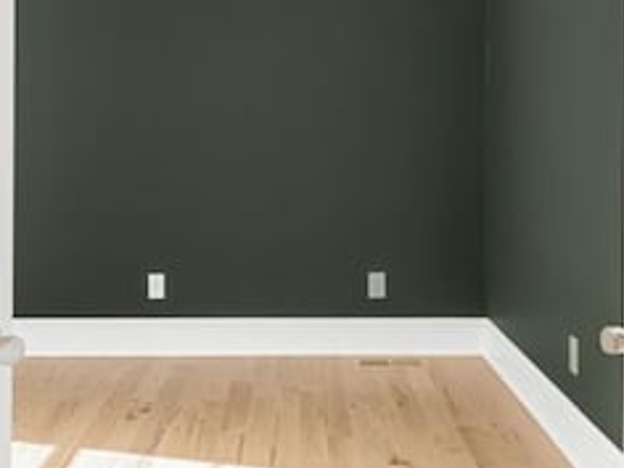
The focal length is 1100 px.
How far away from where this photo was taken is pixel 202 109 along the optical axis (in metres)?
5.50

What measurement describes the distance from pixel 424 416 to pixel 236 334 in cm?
140

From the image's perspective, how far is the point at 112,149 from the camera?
550 cm

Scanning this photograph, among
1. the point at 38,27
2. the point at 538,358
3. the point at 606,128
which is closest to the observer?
the point at 606,128

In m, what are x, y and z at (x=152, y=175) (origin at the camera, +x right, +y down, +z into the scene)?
(-0.81, -0.30, 5.53)

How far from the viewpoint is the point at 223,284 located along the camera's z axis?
557 cm

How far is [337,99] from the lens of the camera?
5.51 metres

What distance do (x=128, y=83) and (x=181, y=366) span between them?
1432mm

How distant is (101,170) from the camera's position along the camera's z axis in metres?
5.50

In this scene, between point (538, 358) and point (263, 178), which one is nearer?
point (538, 358)

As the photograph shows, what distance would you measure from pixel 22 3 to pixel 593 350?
10.6 feet

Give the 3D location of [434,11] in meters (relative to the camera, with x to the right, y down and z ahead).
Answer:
(0.62, -1.13, 5.49)

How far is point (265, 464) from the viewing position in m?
3.81

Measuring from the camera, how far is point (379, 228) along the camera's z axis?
220 inches

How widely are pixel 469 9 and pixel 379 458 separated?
8.42 ft

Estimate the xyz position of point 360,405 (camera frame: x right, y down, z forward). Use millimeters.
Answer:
(199, 702, 4604)

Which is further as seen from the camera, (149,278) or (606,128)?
(149,278)

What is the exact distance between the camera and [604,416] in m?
3.51

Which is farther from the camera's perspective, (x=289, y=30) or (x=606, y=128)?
(x=289, y=30)

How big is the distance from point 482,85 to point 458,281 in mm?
1000

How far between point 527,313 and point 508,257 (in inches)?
17.4

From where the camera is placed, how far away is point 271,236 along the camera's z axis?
5.56 meters

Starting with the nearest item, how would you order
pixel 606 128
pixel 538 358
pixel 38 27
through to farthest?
pixel 606 128 → pixel 538 358 → pixel 38 27
